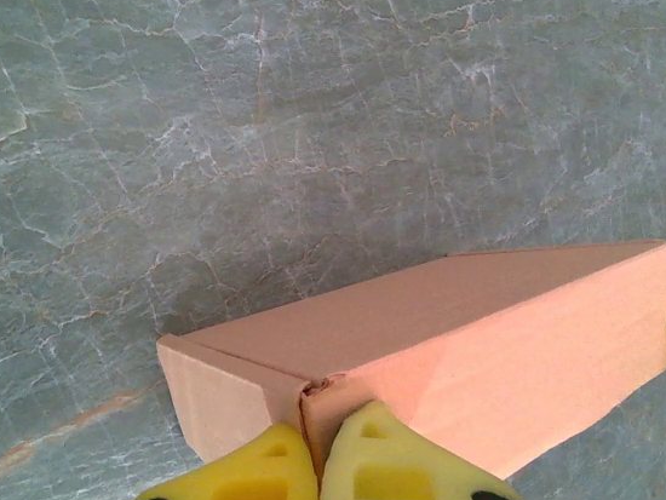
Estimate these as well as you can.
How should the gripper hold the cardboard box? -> Grip it gently but firmly so the cardboard doesn't get crushed.
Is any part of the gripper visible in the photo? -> Yes, its fingers are.
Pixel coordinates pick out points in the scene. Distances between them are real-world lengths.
How long would a straight line from the spot at pixel <287, 208> to the spot at pixel <290, 81> be? -> Looks like 0.051 m.
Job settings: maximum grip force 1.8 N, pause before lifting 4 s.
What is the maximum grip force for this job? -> 1.8 N
Which is closer to the camera if you compare the spot at pixel <463, 354> and the spot at pixel <137, 419>? -> The nearer one is the spot at pixel <463, 354>.
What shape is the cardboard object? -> It is a long, rectangular box.
